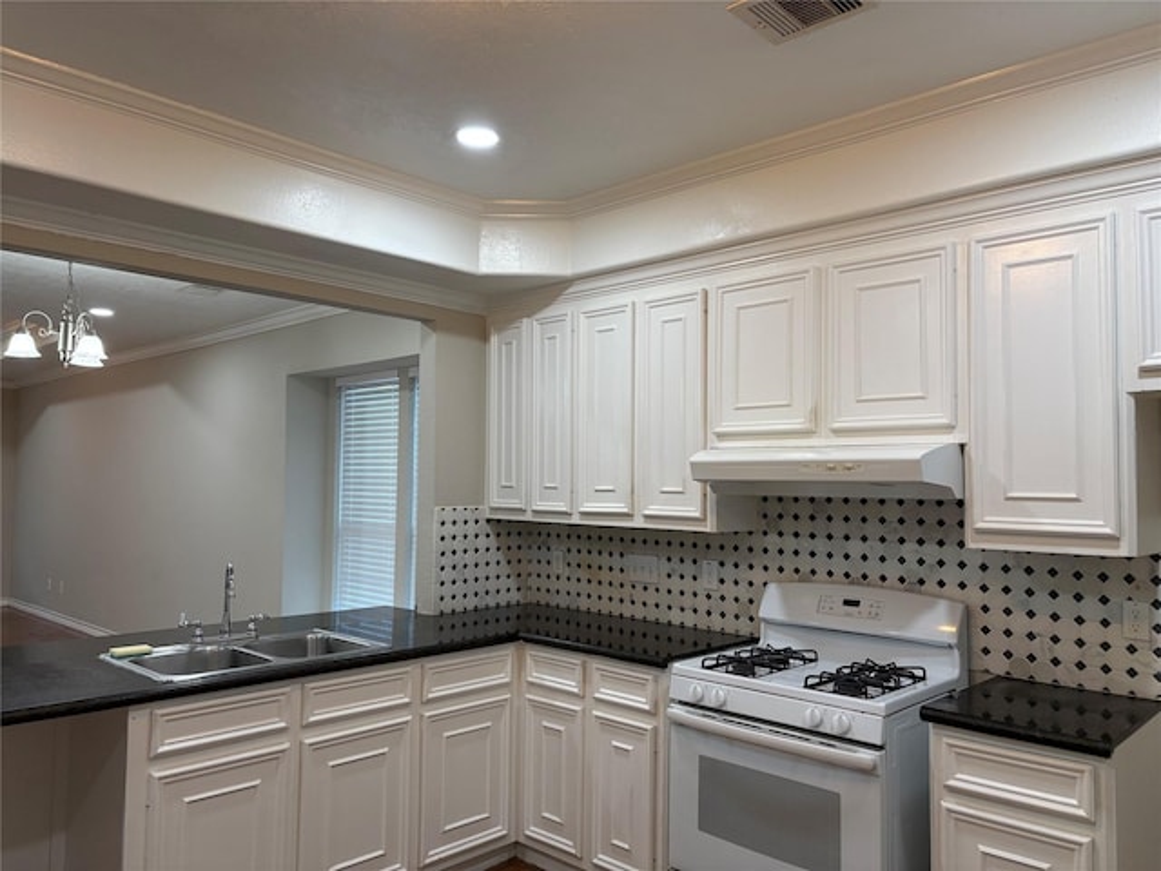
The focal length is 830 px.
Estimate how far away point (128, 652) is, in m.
2.78
